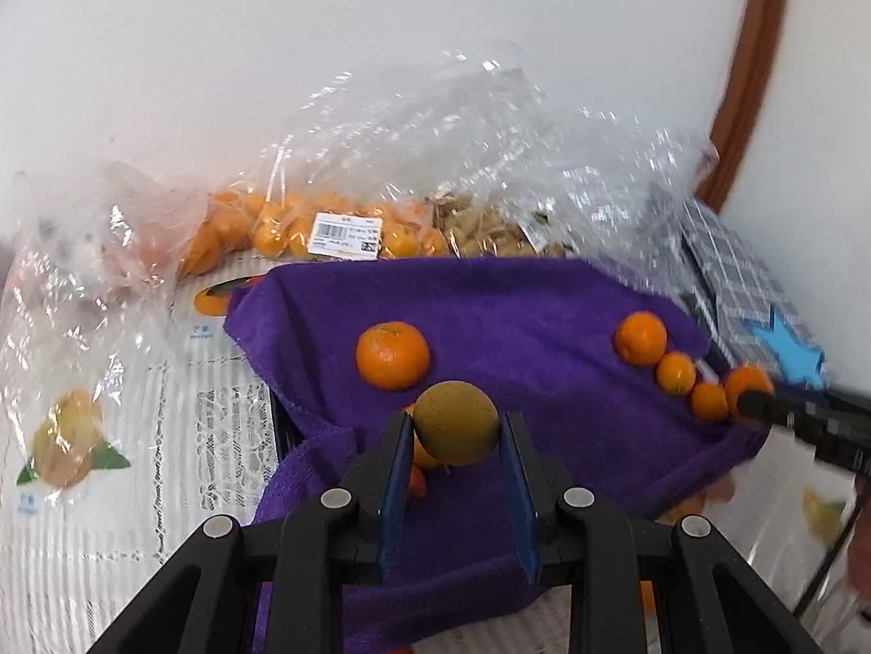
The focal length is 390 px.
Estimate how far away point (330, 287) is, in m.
0.25
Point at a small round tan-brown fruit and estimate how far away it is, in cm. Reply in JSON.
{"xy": [455, 417], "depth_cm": 11.4}
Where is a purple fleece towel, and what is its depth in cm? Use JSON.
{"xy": [527, 330], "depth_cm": 29.3}
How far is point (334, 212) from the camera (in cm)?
31.2
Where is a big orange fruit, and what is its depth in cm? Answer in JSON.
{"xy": [391, 353], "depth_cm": 20.9}
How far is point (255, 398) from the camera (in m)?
0.20
